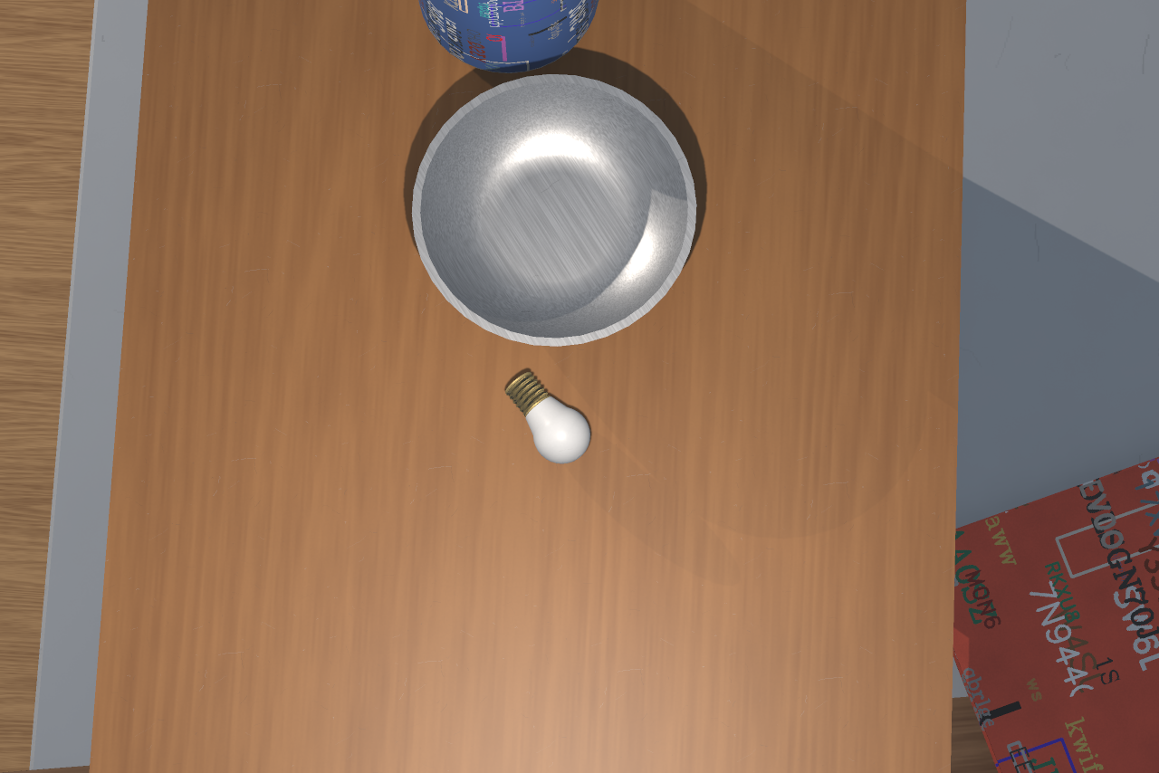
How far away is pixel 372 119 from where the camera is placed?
1.401m

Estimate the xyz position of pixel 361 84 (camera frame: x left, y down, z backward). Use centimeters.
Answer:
(7.9, -10.9, -140.4)

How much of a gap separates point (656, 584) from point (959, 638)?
418 mm

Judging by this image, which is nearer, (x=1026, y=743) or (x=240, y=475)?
(x=240, y=475)

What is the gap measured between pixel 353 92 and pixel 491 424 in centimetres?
13.4

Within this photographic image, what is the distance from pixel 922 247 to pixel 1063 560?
1.318 feet

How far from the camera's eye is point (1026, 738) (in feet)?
5.693

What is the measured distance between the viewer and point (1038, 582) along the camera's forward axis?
1.753m

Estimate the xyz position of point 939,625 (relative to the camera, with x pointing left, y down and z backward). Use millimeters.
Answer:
(-125, 83, -1353)

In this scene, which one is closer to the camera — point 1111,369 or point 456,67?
point 456,67

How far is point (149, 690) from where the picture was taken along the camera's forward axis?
1.350 metres

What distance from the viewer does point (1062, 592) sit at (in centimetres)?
175.2

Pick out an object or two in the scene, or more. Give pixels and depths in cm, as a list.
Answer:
- bowl (554, 210): 138.8 cm

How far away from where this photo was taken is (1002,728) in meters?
1.737

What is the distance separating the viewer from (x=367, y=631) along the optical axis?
1354 mm

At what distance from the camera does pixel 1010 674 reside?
1.743 m

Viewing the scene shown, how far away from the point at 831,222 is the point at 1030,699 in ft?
1.371
